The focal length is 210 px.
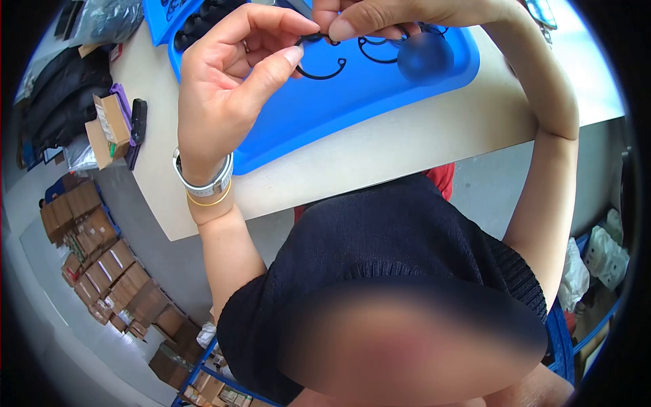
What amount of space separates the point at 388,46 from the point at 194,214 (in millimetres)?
347

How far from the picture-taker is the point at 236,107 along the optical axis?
0.102 meters

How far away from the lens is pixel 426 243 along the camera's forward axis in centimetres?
18.5

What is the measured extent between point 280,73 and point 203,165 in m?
0.084

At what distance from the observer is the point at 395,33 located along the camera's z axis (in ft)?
0.306

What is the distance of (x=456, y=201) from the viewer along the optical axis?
948 millimetres

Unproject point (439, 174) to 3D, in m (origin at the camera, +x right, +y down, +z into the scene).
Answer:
(0.257, -0.052, 0.387)

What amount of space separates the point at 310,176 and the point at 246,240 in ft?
0.442

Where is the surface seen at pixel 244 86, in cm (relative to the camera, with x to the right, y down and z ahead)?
(-4.1, -6.3, 10.0)

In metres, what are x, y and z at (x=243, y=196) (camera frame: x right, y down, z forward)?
(-0.133, -0.003, 0.355)

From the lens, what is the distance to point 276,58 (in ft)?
0.328

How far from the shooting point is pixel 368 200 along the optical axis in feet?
0.862

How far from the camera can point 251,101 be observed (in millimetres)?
103

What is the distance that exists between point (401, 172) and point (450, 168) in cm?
21.6

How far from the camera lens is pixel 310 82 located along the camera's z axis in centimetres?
21.2

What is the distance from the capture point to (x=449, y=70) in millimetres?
161
